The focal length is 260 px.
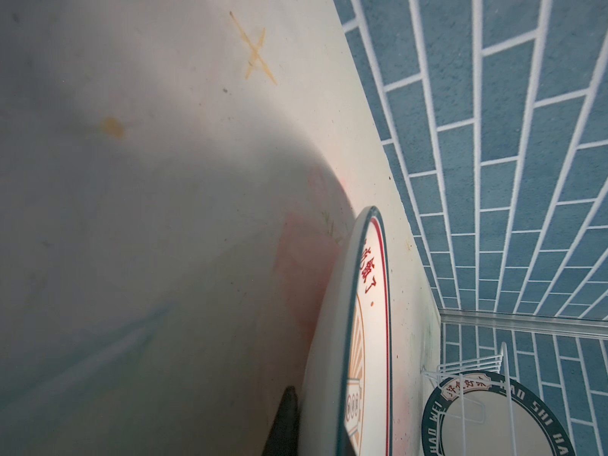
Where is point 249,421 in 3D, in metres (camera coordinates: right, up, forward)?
(-0.021, -0.071, 0.096)

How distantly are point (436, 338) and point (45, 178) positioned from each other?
71.1 cm

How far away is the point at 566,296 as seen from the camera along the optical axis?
1.714 feet

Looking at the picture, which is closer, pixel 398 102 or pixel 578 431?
pixel 398 102

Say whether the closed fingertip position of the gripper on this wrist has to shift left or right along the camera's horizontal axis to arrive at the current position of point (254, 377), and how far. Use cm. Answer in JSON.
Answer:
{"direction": "left", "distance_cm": 2.0}

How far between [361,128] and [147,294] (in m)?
0.211

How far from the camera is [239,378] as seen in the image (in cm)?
9.4

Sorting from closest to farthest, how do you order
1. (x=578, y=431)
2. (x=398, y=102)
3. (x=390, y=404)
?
(x=390, y=404) → (x=398, y=102) → (x=578, y=431)

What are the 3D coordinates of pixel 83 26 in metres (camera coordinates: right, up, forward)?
(-0.053, 0.045, 0.066)

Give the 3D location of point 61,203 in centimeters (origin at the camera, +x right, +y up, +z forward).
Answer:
(-5.4, 0.5, 5.8)

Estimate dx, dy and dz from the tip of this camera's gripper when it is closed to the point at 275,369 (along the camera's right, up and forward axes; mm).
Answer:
(-13, -1, 21)

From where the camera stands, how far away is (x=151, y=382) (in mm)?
68

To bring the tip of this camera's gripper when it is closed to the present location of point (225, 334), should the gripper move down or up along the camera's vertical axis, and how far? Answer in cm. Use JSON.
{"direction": "up", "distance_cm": 2.2}

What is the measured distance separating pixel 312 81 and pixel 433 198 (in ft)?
0.953

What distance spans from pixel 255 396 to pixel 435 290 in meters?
0.674

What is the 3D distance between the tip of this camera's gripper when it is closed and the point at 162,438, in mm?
45

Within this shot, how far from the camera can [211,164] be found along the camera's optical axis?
9.3 centimetres

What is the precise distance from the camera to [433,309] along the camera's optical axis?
0.588 meters

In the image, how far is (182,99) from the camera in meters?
0.087

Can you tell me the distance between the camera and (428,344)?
0.483 metres

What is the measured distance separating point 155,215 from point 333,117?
14.3cm

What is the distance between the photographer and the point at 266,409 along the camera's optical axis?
104mm

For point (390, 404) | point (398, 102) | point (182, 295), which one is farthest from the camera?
point (398, 102)

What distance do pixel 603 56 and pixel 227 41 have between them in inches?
11.26

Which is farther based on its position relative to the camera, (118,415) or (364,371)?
(364,371)

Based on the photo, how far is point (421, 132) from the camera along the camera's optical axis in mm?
297

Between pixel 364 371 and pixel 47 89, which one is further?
pixel 364 371
